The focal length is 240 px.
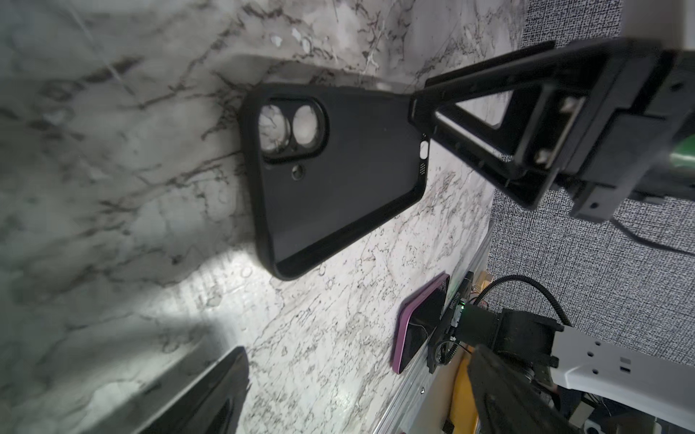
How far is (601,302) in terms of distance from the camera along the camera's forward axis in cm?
55.7

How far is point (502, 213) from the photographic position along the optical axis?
2.004 ft

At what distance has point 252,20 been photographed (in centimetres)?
8.2

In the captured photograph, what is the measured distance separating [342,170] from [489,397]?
0.341 feet

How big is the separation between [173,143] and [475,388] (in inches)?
4.73

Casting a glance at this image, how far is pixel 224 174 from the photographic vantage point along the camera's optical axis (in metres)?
0.085

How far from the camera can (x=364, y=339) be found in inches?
7.70

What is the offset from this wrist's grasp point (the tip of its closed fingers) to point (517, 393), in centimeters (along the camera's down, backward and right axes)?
(-0.7, 2.7, 4.5)

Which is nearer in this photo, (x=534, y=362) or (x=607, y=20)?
(x=534, y=362)

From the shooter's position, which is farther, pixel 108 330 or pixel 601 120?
pixel 601 120

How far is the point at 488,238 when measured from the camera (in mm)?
594

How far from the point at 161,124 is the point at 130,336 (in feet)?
0.197

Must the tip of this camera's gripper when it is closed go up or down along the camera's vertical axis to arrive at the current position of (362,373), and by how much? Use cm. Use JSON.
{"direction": "down", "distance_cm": 6.9}

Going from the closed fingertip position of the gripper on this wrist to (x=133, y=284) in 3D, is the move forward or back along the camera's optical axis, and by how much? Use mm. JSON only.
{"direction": "back", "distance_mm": 23}

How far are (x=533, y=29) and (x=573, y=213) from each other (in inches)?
21.25

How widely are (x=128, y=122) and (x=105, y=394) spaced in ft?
0.243

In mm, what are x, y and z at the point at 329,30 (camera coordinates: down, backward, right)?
(-79, -107, -12)

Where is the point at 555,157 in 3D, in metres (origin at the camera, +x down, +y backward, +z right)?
(-0.026, -0.105, 0.086)

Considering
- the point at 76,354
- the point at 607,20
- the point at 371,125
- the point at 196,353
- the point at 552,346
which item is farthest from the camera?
the point at 607,20

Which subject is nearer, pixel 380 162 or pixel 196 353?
pixel 196 353

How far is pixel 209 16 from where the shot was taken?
0.072m

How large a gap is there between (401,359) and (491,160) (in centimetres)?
20.0

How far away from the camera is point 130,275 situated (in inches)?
2.78

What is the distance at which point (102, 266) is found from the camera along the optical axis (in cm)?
6.5

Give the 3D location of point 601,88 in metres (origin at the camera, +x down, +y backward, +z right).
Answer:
(-0.046, -0.089, 0.089)

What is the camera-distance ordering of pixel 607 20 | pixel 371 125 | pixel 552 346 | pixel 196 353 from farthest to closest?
pixel 607 20 → pixel 552 346 → pixel 371 125 → pixel 196 353

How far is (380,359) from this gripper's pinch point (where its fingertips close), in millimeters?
154
